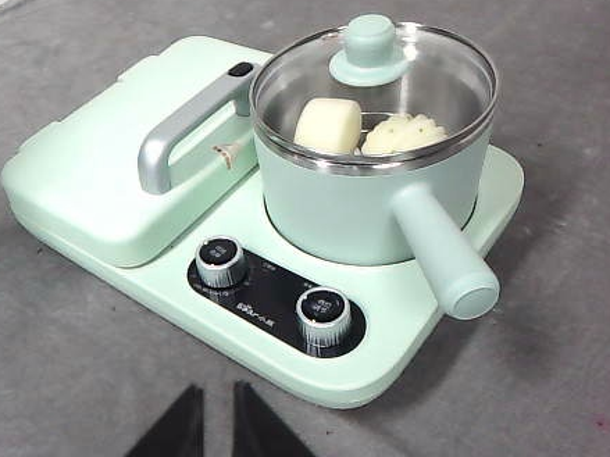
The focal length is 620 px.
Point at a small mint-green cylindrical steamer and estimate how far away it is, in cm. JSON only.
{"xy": [350, 207], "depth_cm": 38.6}
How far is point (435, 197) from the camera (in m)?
0.377
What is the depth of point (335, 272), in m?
0.422
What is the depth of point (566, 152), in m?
0.543
